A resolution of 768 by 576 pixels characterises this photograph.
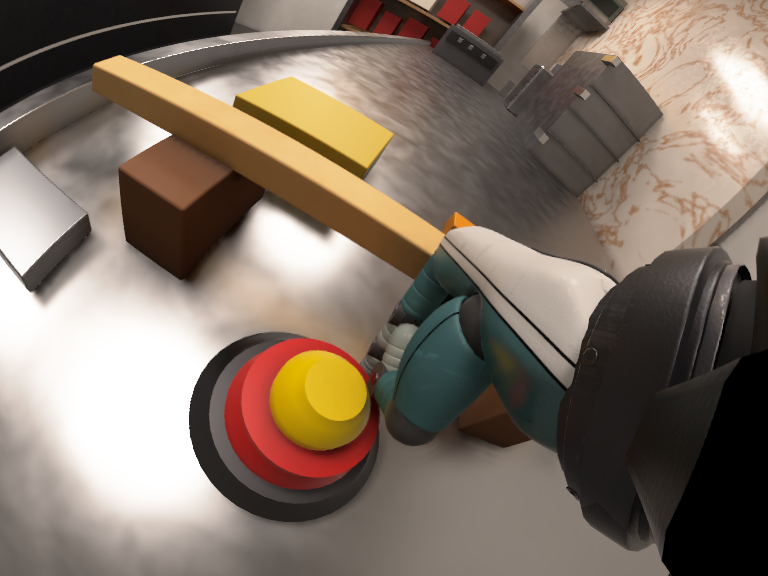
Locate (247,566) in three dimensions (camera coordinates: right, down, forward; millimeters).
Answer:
(-75, 154, 115)

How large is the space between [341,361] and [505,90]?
10.816 ft

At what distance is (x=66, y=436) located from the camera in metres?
0.098

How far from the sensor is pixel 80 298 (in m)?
0.140

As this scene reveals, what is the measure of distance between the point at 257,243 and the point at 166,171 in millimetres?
103

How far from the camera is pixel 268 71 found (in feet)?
1.438

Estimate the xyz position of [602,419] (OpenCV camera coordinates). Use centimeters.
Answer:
(3.3, 2.0, 3.7)

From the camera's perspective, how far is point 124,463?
0.113 meters

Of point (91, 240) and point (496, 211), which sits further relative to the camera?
point (496, 211)

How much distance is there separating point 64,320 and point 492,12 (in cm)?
379.4

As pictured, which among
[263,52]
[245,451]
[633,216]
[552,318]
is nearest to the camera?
[552,318]

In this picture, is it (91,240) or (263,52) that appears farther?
(263,52)

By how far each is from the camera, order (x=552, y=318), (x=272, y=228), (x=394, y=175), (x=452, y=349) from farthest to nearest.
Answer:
1. (x=394, y=175)
2. (x=272, y=228)
3. (x=452, y=349)
4. (x=552, y=318)

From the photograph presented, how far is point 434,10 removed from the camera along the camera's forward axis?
7.837 ft

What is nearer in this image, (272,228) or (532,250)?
(532,250)

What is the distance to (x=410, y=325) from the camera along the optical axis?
0.146 metres

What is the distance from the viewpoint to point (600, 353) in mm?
45

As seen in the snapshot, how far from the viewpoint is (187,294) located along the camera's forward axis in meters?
0.189

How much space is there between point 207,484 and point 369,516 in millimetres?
102

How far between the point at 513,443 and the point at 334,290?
0.205 metres

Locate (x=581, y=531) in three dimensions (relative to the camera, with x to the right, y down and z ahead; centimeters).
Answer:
(22.4, 27.6, 23.4)

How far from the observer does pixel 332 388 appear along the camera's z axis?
4.62 inches

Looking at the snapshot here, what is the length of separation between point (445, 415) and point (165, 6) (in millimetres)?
3388
